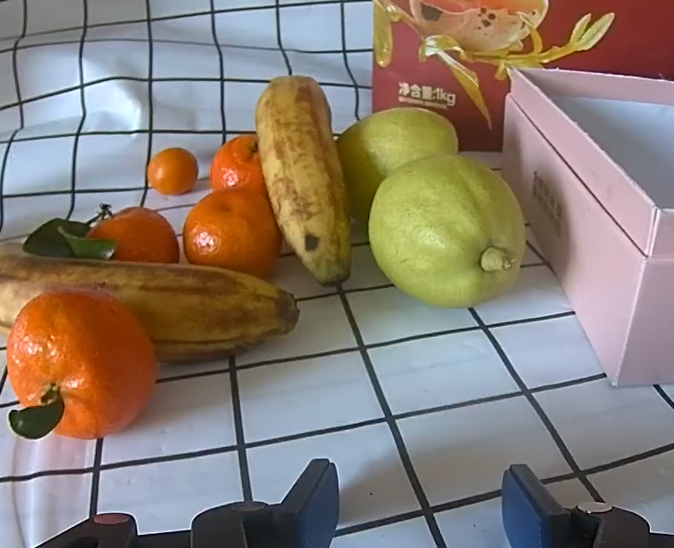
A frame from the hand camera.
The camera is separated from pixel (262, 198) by 26.3 centimeters.
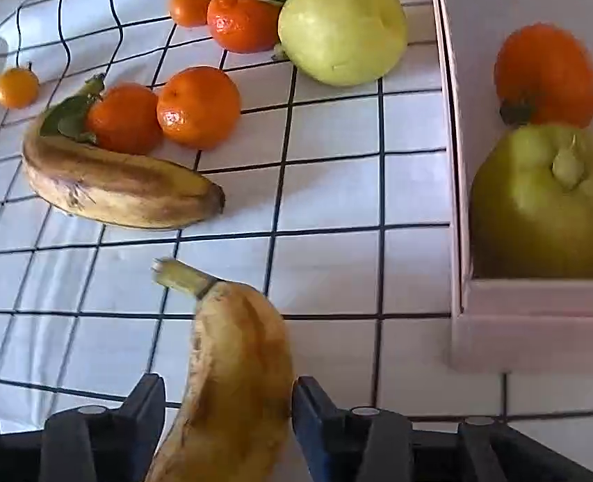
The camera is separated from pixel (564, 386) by 16.1 centimeters.
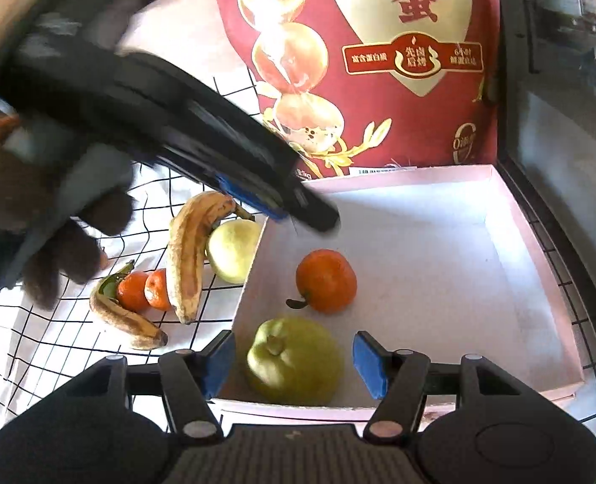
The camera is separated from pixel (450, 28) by 18.5 centimeters.
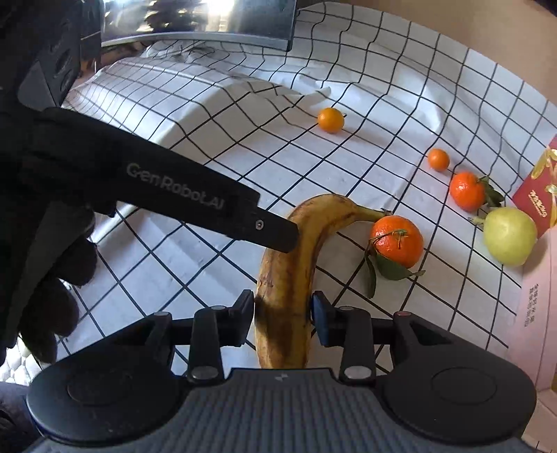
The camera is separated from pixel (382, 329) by 8.3 centimeters.
